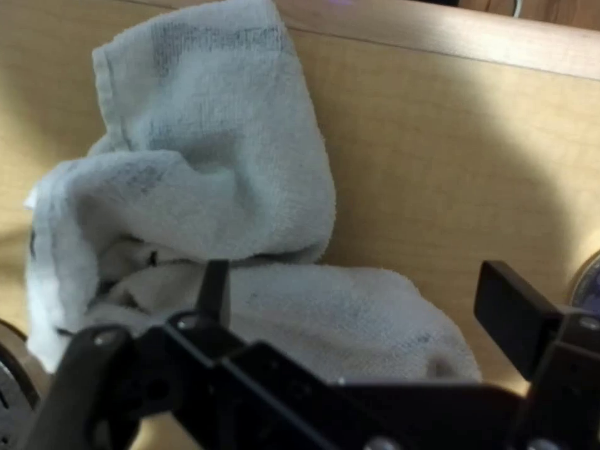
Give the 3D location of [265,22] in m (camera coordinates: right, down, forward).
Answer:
(-0.015, -0.084, 0.191)

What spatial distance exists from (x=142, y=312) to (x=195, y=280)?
0.082 feet

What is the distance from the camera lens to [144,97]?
0.190 meters

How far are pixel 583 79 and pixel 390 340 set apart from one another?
0.151 metres

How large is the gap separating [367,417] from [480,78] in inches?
7.35

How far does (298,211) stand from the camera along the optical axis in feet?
0.602

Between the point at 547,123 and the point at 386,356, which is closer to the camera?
the point at 386,356

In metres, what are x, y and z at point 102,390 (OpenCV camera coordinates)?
(-0.039, 0.032, 0.087)

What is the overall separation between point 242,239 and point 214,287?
57 mm

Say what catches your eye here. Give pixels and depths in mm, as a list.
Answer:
- crumpled grey-white towel (262, 143): 183 mm

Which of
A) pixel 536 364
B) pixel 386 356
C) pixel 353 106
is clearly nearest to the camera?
pixel 536 364

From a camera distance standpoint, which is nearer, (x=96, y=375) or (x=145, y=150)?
(x=96, y=375)

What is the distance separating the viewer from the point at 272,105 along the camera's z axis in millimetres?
185

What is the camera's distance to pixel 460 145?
8.75 inches

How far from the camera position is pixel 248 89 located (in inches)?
7.23

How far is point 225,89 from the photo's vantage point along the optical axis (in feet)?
0.600

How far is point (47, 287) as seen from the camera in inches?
6.49

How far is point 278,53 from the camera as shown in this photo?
0.615 ft
